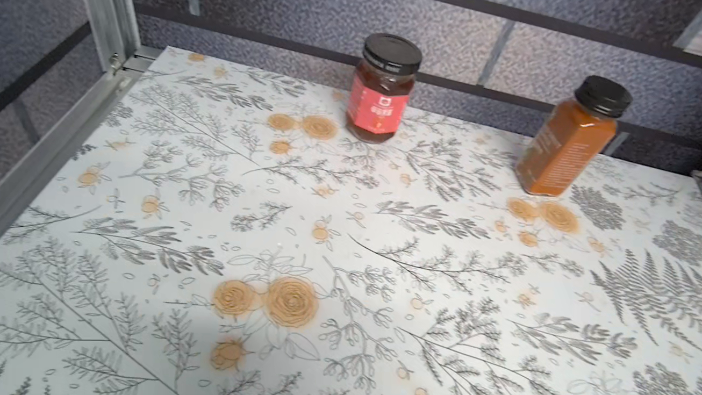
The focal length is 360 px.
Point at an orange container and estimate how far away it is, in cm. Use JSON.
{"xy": [578, 129], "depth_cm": 32.6}
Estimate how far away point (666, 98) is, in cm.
43.8
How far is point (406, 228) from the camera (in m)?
0.326
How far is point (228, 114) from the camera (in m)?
0.379
